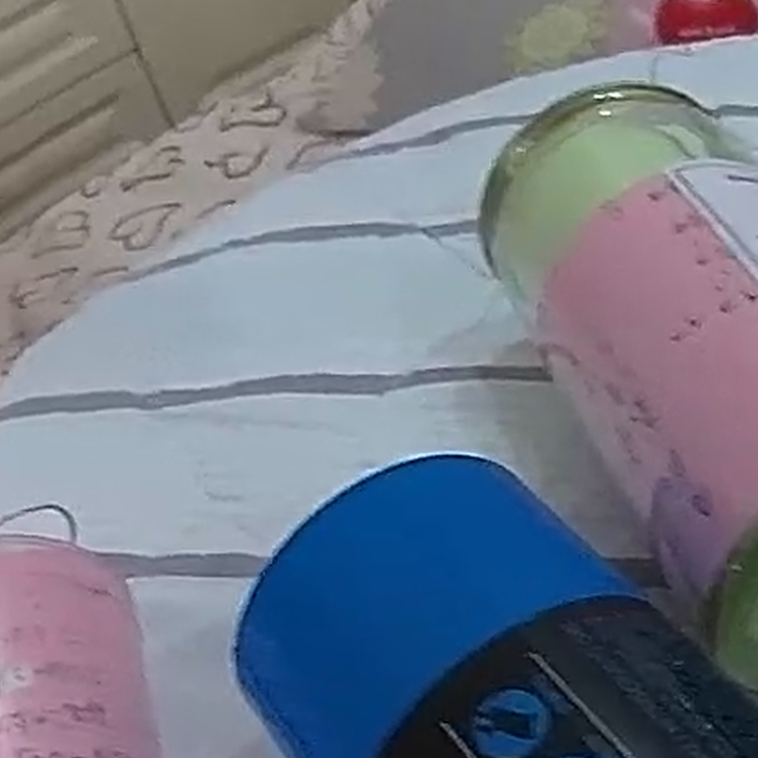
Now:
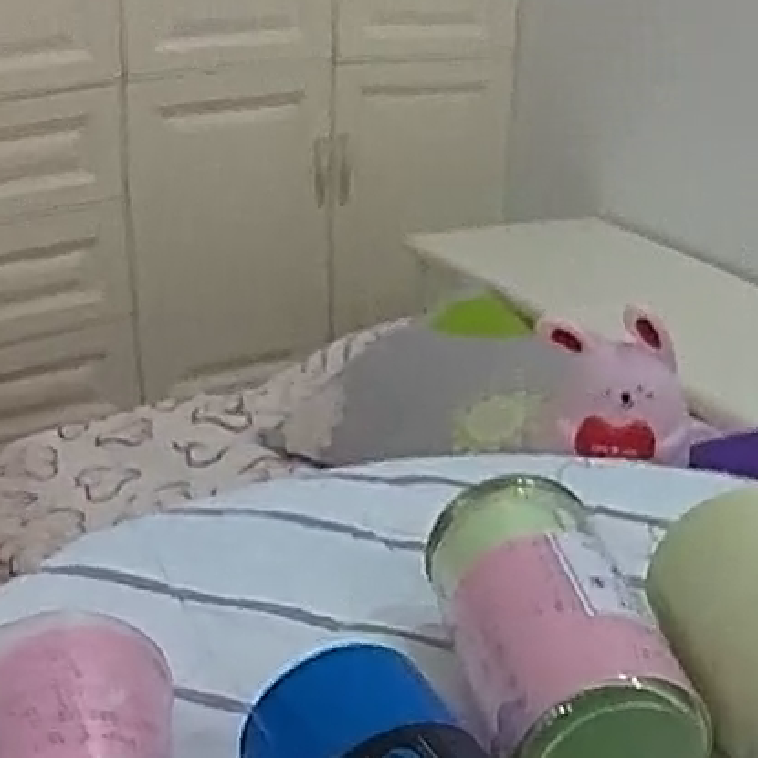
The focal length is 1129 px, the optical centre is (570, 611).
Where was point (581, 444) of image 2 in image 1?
[665, 32]
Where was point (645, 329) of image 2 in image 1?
out of view
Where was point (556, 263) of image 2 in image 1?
out of view
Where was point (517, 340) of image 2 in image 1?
out of view
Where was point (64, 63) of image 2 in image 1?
out of view
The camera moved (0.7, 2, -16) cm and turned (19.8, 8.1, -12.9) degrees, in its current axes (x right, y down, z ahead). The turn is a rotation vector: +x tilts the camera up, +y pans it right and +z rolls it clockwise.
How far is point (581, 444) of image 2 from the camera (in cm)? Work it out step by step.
Match in image 1: (665, 32)
Lens distortion: too large to triangulate
Estimated depth ≈ 79.6 cm
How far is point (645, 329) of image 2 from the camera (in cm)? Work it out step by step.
Match in image 1: out of view, so can't triangulate
Estimated depth ≈ 78.8 cm
